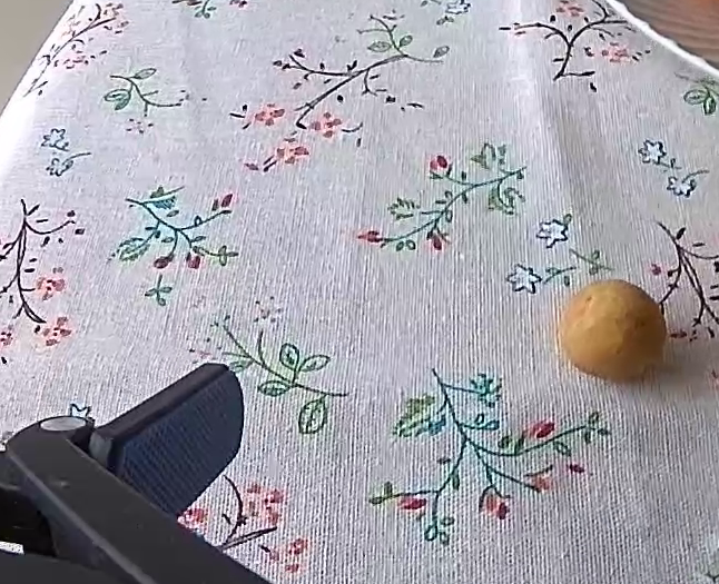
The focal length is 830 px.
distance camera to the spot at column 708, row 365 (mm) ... 199
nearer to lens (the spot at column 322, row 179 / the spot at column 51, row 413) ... spot at column 51, row 413
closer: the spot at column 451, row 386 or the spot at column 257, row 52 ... spot at column 451, row 386
